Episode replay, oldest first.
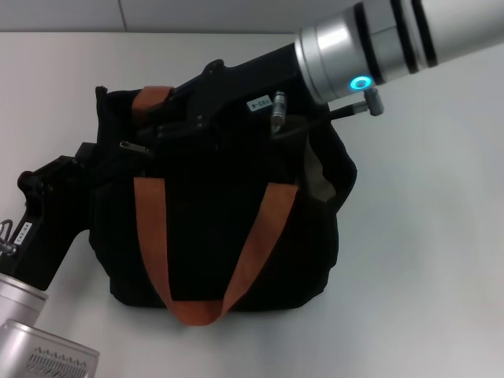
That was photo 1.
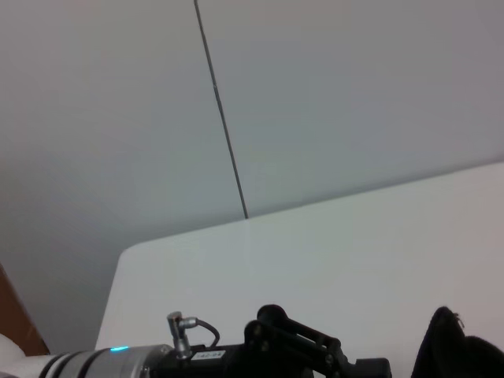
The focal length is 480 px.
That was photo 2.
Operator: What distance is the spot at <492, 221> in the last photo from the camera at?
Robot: Roughly 22.7 inches.
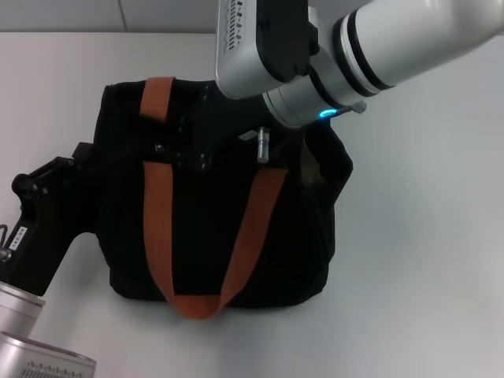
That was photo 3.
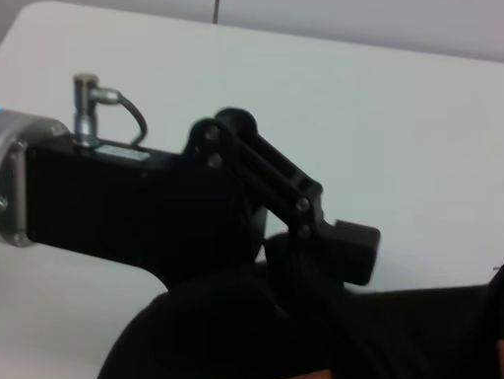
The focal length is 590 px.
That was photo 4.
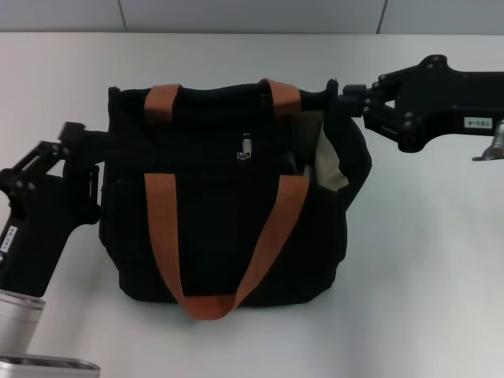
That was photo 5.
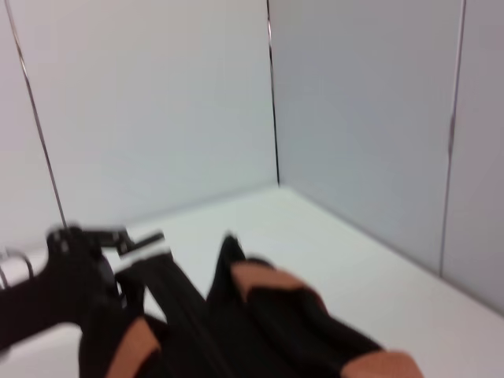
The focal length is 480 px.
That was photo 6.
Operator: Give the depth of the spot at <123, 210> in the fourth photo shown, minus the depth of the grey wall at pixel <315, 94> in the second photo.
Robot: -15.0 inches.
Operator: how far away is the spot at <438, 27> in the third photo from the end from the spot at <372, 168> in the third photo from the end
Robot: Roughly 9.1 inches.
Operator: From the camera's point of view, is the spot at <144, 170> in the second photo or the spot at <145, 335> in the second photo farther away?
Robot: The spot at <144, 170> in the second photo.
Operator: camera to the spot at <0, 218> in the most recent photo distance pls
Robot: Roughly 27.6 inches.
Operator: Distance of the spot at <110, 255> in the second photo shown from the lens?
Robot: Roughly 27.4 inches.
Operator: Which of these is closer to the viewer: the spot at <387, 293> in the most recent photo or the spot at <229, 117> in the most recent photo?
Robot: The spot at <387, 293> in the most recent photo.
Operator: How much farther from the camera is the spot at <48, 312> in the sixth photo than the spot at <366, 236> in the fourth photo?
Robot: 5.4 inches.
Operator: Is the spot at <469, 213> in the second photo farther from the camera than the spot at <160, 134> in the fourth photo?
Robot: Yes.
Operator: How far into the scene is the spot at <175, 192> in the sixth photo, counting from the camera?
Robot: Roughly 32.2 inches.
